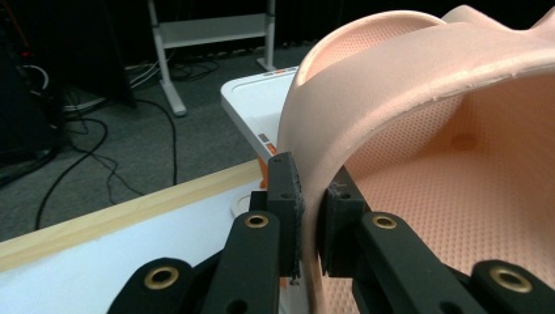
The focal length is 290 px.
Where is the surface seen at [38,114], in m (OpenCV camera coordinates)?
(-0.985, -0.177, 1.162)

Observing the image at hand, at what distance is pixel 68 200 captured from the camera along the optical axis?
116.1 cm

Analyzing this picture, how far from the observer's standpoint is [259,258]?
0.189 feet

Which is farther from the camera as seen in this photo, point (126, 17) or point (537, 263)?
point (126, 17)

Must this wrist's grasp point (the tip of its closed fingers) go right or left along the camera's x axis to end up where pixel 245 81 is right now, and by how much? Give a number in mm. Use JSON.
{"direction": "left", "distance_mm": 39}

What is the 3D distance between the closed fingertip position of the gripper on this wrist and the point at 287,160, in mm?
18

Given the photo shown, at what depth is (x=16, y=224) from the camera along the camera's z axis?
106.9 cm

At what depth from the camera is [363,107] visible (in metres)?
0.077

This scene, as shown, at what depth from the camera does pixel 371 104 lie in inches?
3.00

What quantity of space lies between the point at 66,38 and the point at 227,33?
0.890m

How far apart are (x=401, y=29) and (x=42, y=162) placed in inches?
63.50

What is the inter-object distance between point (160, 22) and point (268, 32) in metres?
0.696

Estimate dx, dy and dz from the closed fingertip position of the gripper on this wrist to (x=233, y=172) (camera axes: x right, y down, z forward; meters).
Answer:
(-0.077, 0.015, 0.326)

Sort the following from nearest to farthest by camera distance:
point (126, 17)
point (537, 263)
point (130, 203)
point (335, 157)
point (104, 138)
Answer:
point (335, 157)
point (537, 263)
point (130, 203)
point (104, 138)
point (126, 17)

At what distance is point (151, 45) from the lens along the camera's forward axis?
188.0 centimetres

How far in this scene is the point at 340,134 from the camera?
0.079 meters

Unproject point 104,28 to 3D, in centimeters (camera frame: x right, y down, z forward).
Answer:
(-73.8, -55.0, 119.8)

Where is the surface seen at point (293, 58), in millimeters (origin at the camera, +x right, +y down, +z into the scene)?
(135, -826, 2366)

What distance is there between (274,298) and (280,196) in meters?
0.032

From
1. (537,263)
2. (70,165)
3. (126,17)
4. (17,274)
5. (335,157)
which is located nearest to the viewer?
(335,157)

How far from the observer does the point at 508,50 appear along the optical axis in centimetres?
7.4

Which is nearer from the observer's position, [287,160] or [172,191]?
[287,160]

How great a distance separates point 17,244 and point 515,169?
0.477 m

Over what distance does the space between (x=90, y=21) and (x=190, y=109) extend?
25.11 inches

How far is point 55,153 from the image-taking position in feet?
4.403

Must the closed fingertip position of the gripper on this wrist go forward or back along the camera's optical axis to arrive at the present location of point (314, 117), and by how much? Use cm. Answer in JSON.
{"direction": "back", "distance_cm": 2.0}
